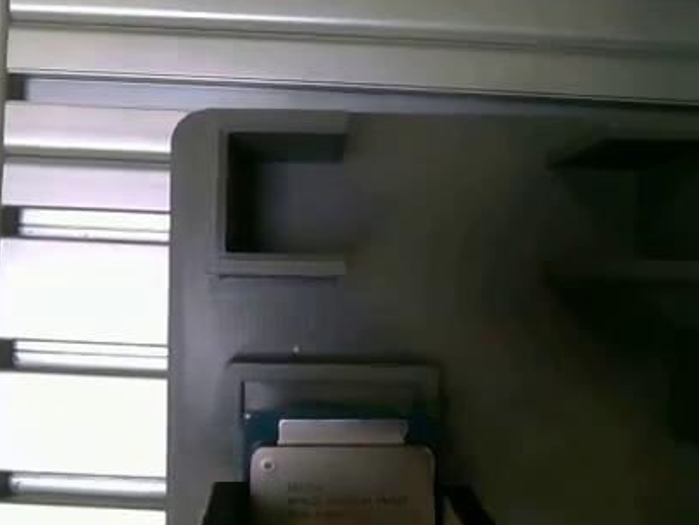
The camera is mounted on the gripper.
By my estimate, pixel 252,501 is 0.151m from the camera.
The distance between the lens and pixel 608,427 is 0.202m.
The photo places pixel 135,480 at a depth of 0.195m.
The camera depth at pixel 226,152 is 0.157m.
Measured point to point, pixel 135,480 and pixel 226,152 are 0.104m apart.
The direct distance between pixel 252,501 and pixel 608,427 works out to 0.110m.
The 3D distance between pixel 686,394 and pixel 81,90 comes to 0.198m.
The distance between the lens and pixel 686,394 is 0.204m.
